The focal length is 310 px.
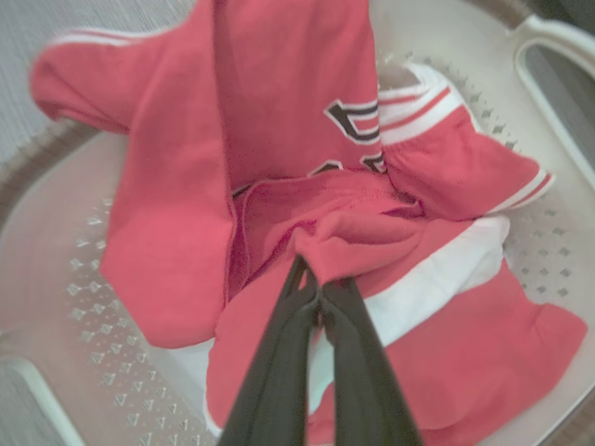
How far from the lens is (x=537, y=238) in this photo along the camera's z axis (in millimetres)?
192

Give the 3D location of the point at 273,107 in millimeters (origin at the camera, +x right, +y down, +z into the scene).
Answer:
(-13, -61, 160)

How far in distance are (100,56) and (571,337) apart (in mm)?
257

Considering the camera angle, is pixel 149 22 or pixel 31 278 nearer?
pixel 31 278

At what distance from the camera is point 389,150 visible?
7.13 inches

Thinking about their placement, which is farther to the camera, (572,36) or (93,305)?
(93,305)

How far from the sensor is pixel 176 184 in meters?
0.16

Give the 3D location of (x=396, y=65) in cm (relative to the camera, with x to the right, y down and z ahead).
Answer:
(6.3, -10.0, 18.3)

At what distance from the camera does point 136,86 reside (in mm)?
132

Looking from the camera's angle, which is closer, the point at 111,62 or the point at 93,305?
the point at 111,62

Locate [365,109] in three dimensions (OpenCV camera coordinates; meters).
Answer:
(0.038, -0.065, 0.168)

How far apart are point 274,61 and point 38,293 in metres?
0.16

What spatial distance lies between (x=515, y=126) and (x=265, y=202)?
0.542 feet

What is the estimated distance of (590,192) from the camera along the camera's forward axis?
15.0 cm

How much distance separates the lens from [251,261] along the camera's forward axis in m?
0.19

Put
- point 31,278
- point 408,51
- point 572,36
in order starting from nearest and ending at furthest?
1. point 572,36
2. point 31,278
3. point 408,51

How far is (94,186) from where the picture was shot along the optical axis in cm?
15.7

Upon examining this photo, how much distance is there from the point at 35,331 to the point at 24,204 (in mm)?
60

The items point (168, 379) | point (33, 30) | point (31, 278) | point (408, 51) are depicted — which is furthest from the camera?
point (33, 30)

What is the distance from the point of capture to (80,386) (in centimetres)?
15.7

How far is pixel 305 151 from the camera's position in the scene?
18.8cm

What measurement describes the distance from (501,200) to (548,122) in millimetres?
53

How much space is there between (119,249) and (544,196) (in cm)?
25.6
